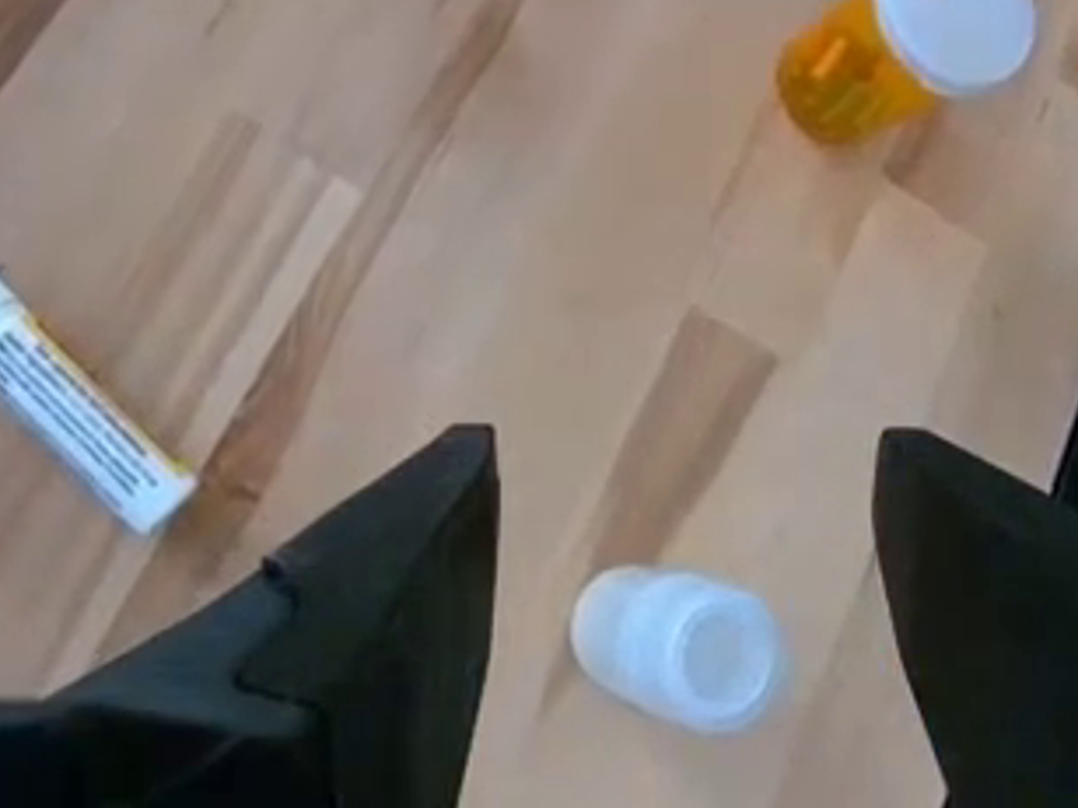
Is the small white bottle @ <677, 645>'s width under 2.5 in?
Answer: yes
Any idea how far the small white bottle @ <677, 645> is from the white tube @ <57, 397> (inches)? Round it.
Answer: 6 in
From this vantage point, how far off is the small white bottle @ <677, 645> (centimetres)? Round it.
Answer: 24 cm
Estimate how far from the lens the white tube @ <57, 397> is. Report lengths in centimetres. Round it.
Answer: 25 cm
